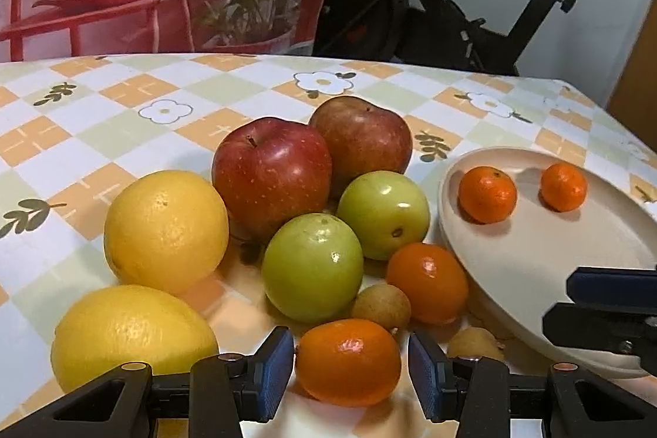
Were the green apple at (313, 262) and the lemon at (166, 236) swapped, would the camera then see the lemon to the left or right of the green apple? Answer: right
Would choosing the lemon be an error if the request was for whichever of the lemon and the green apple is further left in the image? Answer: no
